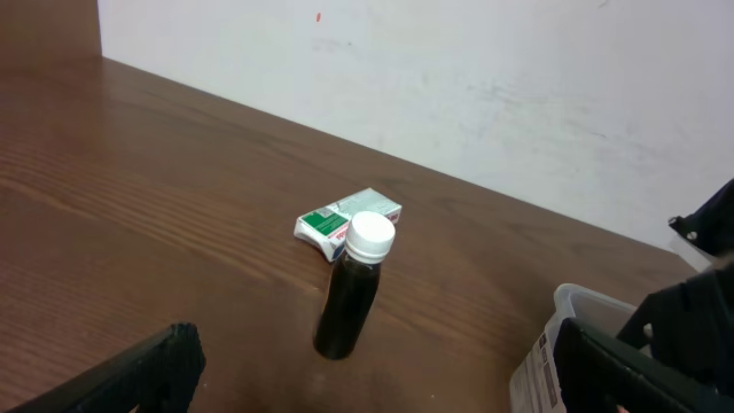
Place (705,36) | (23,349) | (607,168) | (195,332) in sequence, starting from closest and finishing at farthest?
1. (195,332)
2. (23,349)
3. (705,36)
4. (607,168)

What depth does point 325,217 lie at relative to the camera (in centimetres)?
36.9

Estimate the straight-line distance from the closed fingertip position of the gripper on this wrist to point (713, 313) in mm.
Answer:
171

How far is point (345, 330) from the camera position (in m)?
0.259

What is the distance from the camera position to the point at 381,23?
1.732 feet

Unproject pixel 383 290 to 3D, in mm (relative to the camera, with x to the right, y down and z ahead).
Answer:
(13, 79, 354)

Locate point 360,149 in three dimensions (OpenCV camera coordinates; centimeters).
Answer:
(-1.5, -9.4, 60.7)

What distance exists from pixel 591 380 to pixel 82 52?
787 millimetres

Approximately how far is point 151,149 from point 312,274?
0.264 metres

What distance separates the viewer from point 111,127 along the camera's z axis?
18.00 inches

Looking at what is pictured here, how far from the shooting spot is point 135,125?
479 millimetres

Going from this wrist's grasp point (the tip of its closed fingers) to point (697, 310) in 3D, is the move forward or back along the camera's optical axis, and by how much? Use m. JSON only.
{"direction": "forward", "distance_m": 0.076}

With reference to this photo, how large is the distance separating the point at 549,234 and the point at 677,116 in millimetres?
236

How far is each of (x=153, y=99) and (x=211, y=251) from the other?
0.352m

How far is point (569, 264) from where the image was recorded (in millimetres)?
489

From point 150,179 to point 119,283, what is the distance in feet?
0.498

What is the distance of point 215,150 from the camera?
0.480 meters

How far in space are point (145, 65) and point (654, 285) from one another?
2.822 feet

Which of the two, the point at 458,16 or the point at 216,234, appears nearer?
the point at 216,234

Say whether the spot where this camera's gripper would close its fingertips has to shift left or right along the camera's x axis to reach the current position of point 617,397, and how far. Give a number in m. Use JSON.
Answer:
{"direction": "right", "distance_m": 0.044}

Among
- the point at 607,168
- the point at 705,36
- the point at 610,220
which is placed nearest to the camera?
the point at 705,36

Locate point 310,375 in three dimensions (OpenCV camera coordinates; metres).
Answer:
(-0.042, 0.118, 0.261)

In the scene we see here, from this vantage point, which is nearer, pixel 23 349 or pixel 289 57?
pixel 23 349

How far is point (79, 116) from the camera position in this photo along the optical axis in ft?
1.505

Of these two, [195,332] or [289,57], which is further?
[289,57]

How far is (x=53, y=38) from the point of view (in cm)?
54.9

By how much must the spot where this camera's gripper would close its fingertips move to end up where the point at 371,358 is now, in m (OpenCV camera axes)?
(0.002, 0.083, 0.192)
